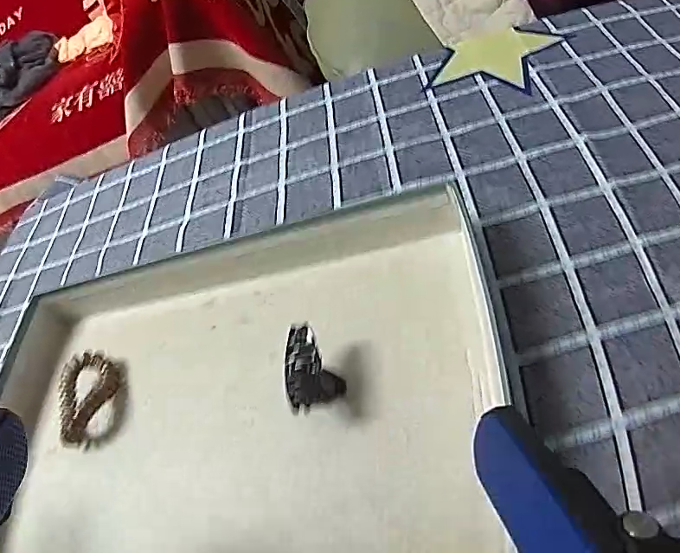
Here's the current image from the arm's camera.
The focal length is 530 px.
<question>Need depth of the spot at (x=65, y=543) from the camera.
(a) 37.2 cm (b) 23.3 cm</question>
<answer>b</answer>
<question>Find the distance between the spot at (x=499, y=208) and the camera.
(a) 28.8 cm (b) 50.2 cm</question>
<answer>a</answer>
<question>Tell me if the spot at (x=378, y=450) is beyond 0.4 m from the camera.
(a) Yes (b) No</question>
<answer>b</answer>
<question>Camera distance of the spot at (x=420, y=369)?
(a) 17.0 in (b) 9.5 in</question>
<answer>b</answer>
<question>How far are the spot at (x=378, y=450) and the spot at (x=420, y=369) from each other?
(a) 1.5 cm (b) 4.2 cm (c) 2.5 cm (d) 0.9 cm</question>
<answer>b</answer>
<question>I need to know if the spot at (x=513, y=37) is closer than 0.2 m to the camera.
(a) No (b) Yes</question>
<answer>a</answer>
